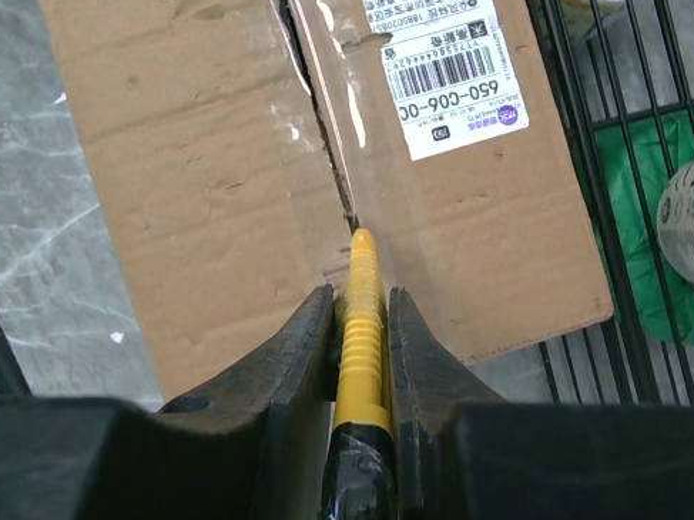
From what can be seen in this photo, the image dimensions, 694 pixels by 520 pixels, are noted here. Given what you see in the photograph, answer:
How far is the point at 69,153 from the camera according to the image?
410 millimetres

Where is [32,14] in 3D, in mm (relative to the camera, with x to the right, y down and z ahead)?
(-227, -177, 406)

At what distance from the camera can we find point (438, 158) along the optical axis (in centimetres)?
21.8

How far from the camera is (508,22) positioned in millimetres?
216

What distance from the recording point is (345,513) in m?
0.078

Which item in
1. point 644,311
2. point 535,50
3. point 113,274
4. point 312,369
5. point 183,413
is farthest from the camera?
point 113,274

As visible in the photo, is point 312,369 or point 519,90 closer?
point 312,369

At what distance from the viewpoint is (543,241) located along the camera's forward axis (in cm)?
22.1

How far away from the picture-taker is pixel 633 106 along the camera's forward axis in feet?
1.294

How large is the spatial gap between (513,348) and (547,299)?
0.078 ft

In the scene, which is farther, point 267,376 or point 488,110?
point 488,110

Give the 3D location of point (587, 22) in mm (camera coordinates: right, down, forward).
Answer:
(145, -143, 321)

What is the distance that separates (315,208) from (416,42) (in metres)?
0.077

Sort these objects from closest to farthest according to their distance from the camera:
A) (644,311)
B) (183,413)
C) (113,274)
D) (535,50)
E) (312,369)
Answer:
(183,413)
(312,369)
(535,50)
(644,311)
(113,274)

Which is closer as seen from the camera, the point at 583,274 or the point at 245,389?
the point at 245,389

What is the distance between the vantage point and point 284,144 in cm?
21.8

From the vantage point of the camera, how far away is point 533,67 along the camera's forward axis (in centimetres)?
21.7

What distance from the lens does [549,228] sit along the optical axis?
0.220 meters

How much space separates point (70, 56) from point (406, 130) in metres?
0.134

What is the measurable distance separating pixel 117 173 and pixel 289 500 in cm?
18.0

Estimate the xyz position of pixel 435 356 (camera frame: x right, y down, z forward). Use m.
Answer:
(0.015, 0.017, 0.097)

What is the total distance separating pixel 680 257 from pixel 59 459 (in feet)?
0.870

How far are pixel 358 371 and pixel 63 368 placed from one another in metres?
0.380
